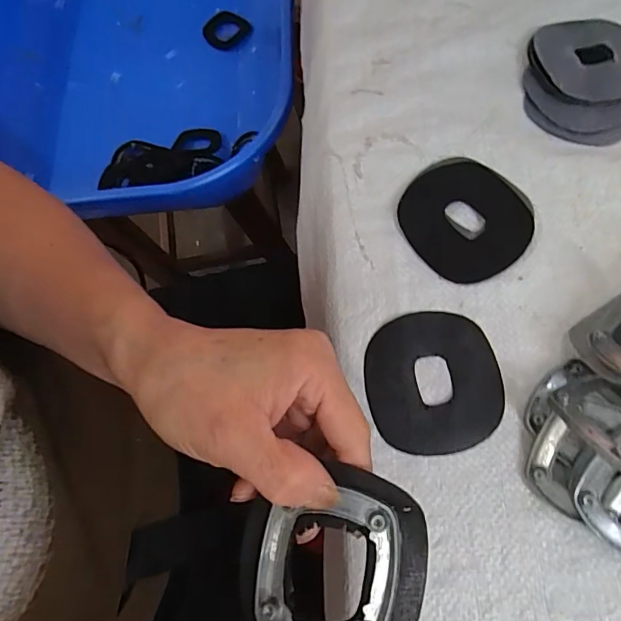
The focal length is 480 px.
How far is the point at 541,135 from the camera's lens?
0.312 metres

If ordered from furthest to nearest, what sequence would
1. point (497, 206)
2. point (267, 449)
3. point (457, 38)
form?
point (457, 38), point (497, 206), point (267, 449)

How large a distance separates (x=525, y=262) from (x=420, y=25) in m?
0.211

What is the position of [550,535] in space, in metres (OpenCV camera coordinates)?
(0.128, 0.118, 0.238)

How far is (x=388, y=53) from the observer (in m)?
0.351

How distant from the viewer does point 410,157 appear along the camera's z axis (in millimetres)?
322

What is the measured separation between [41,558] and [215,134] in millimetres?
553

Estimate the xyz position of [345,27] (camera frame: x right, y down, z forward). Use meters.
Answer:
(0.032, -0.222, 0.371)

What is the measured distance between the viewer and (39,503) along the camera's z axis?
255mm

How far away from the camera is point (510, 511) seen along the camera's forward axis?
0.244 metres

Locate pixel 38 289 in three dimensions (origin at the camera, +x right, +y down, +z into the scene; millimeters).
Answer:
(-129, -11, 255)

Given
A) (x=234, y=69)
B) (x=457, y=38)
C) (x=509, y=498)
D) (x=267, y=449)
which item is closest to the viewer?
(x=267, y=449)

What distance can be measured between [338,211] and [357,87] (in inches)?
3.90

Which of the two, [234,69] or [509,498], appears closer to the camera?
[509,498]

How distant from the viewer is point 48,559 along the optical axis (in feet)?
0.819

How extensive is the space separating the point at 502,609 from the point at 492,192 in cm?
24.1

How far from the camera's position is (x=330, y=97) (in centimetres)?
35.5

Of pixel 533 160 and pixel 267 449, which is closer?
pixel 267 449

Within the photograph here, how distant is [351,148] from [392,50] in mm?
92

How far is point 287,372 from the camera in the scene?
19.3 centimetres

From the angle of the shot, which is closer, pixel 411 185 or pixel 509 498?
pixel 509 498

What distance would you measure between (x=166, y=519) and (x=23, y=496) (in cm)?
11.6

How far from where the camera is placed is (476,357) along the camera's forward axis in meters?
0.273
